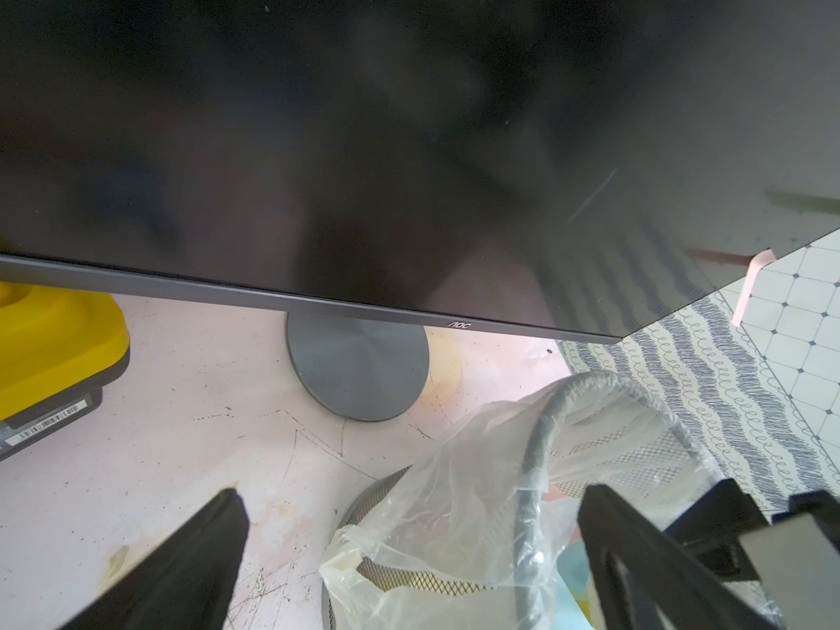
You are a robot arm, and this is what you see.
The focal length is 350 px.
to reach the pink note at pixel <765, 256> do the jaws go right?
Answer:
Yes
to reach the yellow toolbox at pixel <20, 348> do the jaws go right?
Answer:
No
Report the distance the yellow toolbox at pixel <20, 348> lies ahead of the fingertips along the gripper's heading.
Answer:
7.0 centimetres
Distance the end effector must still advance to come level with the pink note at pixel <765, 256>?
Answer:
26.7 centimetres
How big a vertical shift, in the gripper's frame, aims the gripper at the yellow toolbox at pixel <20, 348>?
Answer:
0.2 centimetres up
